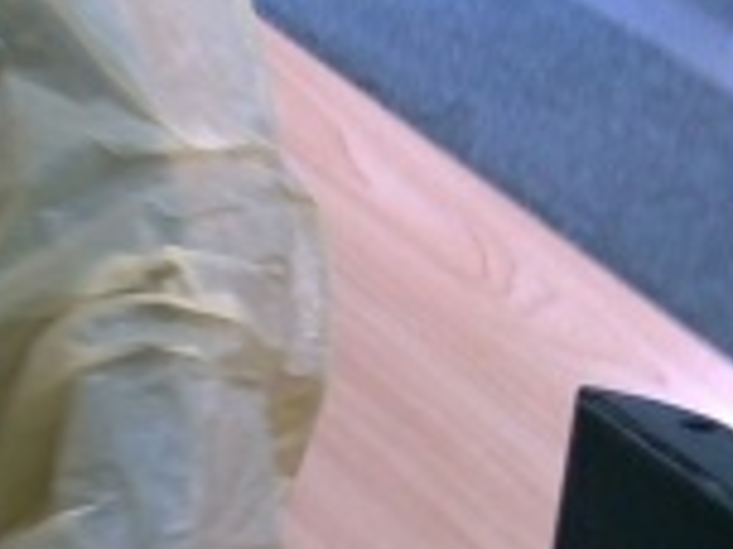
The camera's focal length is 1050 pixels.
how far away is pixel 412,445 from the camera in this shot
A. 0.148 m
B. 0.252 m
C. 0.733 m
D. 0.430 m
D.

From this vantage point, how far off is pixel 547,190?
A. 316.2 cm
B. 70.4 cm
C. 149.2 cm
C.

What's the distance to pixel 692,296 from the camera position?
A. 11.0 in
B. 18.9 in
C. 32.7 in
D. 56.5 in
D.

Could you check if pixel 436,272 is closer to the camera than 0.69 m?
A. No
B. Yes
B.

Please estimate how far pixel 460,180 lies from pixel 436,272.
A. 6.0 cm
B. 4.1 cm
A.

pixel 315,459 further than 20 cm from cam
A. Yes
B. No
A.

